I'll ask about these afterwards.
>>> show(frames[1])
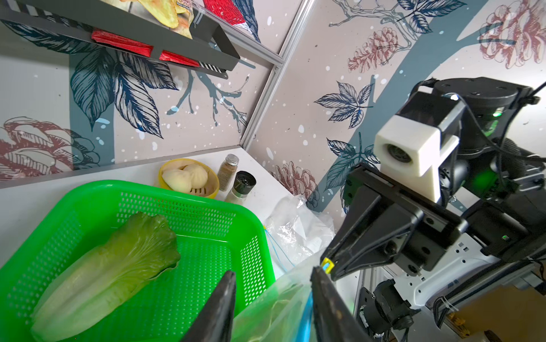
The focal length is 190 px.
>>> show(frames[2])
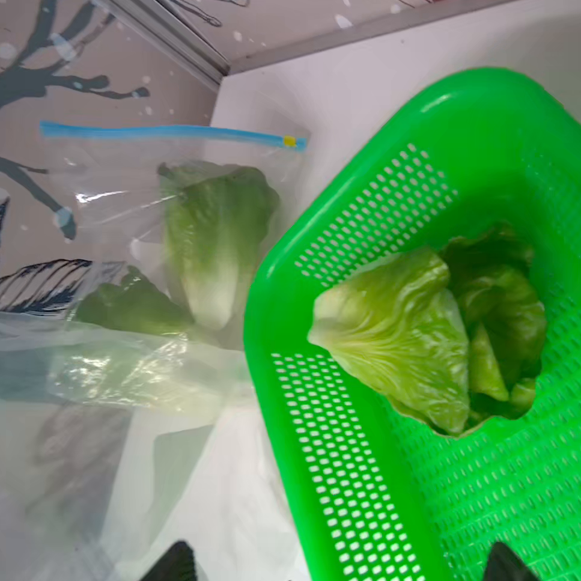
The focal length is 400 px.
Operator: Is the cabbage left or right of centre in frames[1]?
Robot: Left
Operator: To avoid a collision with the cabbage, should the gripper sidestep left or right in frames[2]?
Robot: Left
